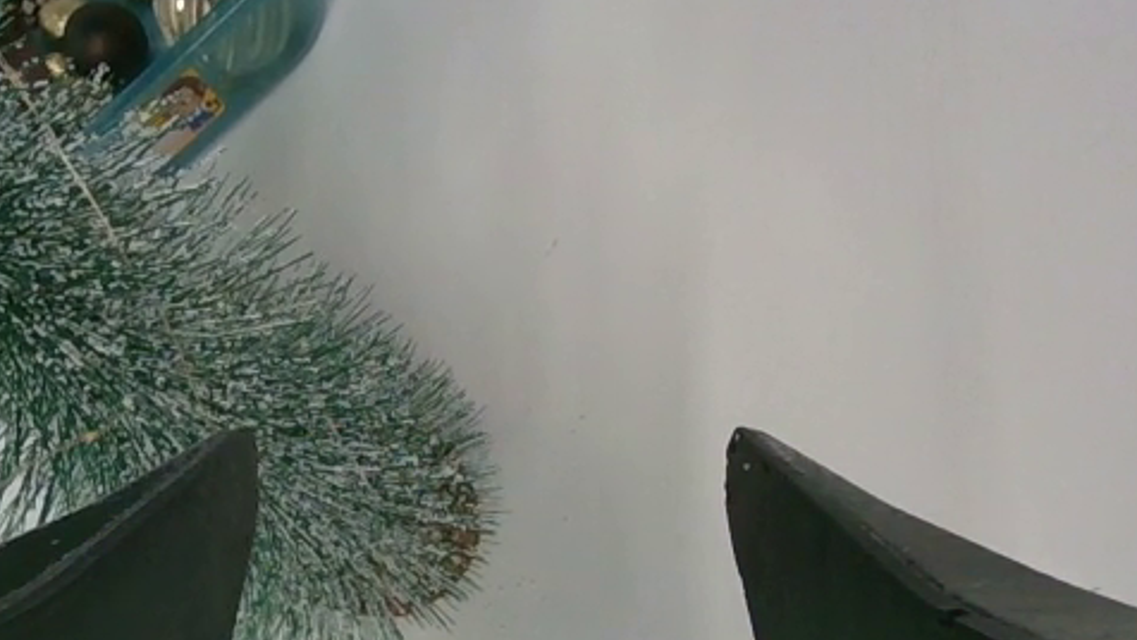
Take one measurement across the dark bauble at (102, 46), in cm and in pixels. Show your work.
Real size ≈ 4.7 cm
Edge pixels: (77, 72), (134, 14)
Size in pixels = √((134 - 77)² + (72 - 14)²) = 81 px
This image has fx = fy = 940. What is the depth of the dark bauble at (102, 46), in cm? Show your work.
Distance from the camera = focal length × real size / size in pixels = 940 × 4.7 / 81 = 54.5 cm
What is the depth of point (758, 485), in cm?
13.2
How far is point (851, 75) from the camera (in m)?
0.44
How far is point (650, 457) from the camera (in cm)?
40.6
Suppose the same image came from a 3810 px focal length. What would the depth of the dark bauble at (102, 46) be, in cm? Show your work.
Distance from the camera = focal length × real size / size in pixels = 3810 × 4.7 / 81 = 221.1 cm
